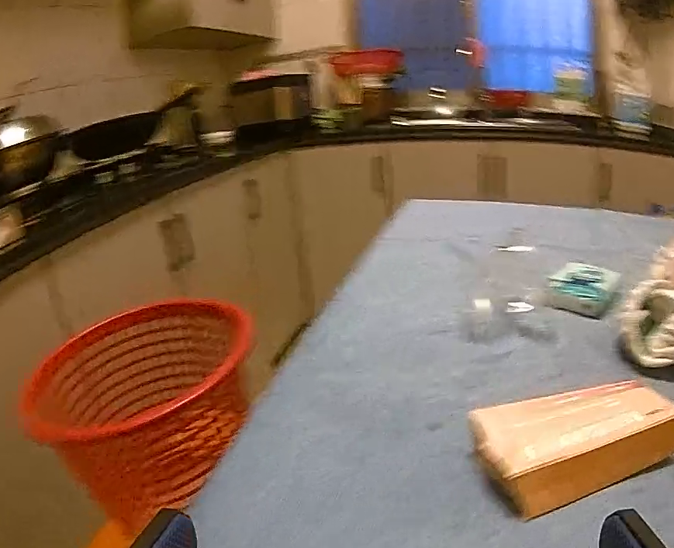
the flat orange cardboard box @ (578, 444) camera distance: 18.6 cm.
point (148, 164) camera distance: 134.5 cm.
point (57, 402) camera distance: 36.8 cm.
point (36, 164) camera distance: 92.0 cm.
point (39, 379) camera distance: 35.5 cm.
point (98, 74) camera distance: 144.4 cm.
point (14, 522) depth from viewpoint: 59.9 cm.
